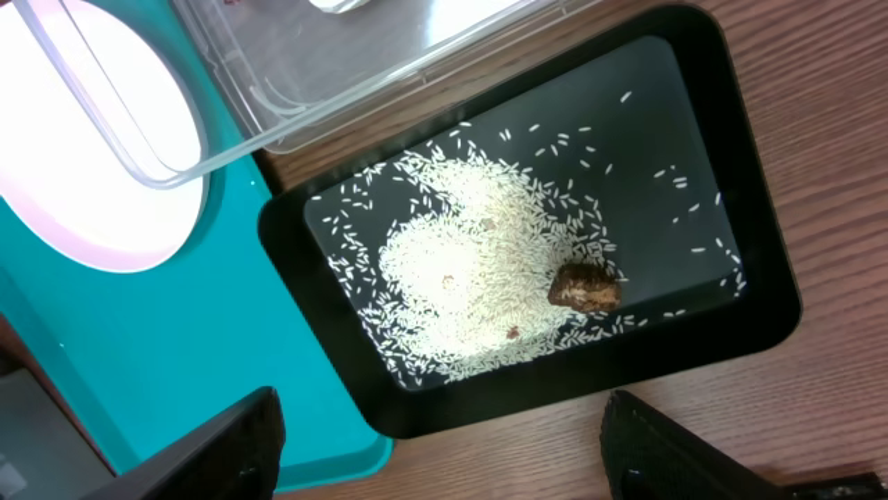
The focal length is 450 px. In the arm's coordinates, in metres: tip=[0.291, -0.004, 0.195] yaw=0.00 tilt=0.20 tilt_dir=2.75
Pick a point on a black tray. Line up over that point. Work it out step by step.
Black tray: pixel (676, 125)
Going straight down, the gripper lands at: (502, 195)
Error right in the picture ≈ 0.094 m
Error up in the picture ≈ 0.044 m
Picture right, in the arm's axes = (cos(yaw), sin(yaw)) = (cos(0.00), sin(0.00)) = (1.000, 0.000)
Picture up, in the arm's axes = (-sin(yaw), cos(yaw)) = (0.000, 1.000)
Move = error right * picture right + error up * picture up = 0.094 * (1.000, 0.000) + 0.044 * (0.000, 1.000) = (0.094, 0.044) m
New position = tip + move = (0.291, -0.004) + (0.094, 0.044) = (0.385, 0.040) m
Distance to move = sqrt(0.094^2 + 0.044^2) = 0.104 m
Lined up to begin with (within 0.02 m)? 0.104 >= 0.02, so no
